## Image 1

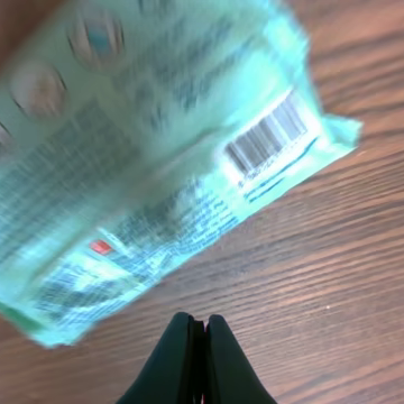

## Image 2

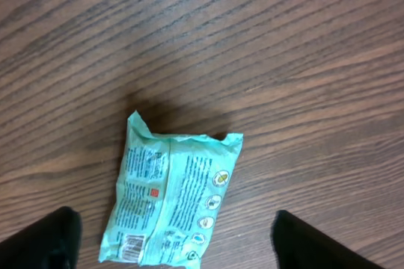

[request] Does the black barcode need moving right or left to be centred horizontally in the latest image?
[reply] right
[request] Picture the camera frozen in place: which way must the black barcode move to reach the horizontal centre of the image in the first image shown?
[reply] left
